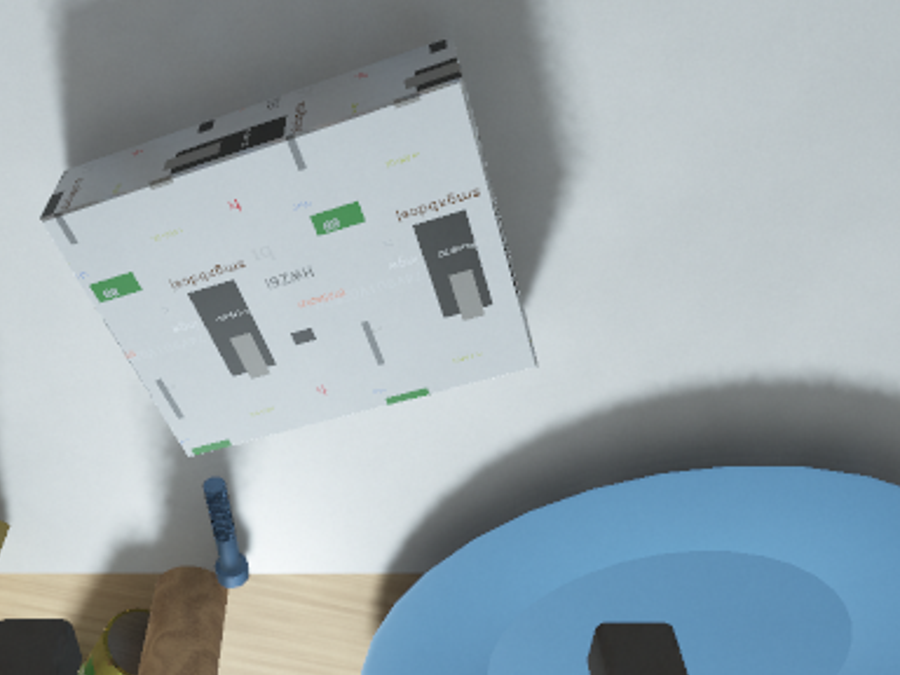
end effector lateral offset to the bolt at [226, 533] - 0.041 metres left
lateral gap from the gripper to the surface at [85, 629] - 0.106 metres left
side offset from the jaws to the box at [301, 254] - 0.010 metres left
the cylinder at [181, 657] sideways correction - 0.056 metres left
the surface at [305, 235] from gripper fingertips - 0.119 metres
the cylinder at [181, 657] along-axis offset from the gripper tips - 0.110 metres
